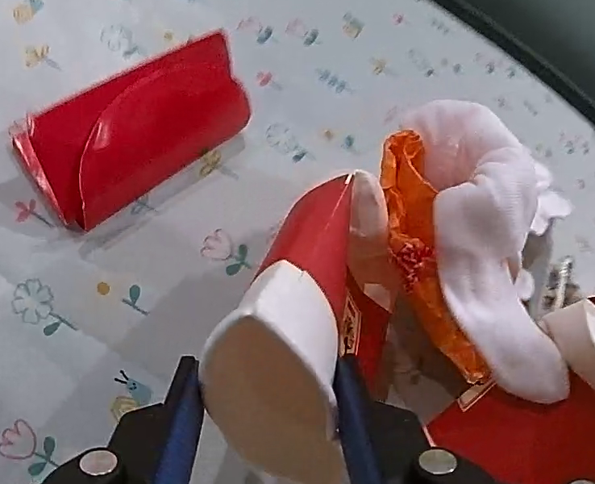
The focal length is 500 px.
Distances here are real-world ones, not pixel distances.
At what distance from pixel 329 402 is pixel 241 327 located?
26 mm

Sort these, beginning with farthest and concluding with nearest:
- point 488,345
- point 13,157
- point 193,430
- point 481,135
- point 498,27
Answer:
point 498,27 → point 13,157 → point 481,135 → point 488,345 → point 193,430

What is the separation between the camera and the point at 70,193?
16.4 cm

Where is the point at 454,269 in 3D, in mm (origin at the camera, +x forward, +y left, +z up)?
(138, -45, -8)

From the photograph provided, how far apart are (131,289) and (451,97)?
24.2 cm

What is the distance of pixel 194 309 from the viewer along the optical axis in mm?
188

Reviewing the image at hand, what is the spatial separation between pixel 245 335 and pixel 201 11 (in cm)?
21.4

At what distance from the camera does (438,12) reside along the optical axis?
35.2 centimetres

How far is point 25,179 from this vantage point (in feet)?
0.57

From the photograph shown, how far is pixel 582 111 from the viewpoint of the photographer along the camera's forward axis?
2.496 feet

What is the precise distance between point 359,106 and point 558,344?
0.599 ft

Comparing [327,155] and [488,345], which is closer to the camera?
[488,345]

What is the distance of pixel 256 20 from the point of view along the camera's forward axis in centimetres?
26.3

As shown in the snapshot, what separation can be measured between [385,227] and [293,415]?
2.67 inches

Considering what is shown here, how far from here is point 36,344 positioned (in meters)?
0.16

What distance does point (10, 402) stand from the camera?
144 mm

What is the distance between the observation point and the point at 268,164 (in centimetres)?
22.8

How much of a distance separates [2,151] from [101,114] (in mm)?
55

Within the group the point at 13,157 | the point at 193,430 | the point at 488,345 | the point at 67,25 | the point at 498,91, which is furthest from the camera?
the point at 498,91

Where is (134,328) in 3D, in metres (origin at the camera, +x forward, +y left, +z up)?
(0.174, 0.060, -0.032)

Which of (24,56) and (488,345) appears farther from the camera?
(24,56)

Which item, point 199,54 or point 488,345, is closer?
point 488,345

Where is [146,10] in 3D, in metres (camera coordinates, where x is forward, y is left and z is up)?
(0.232, 0.078, 0.122)
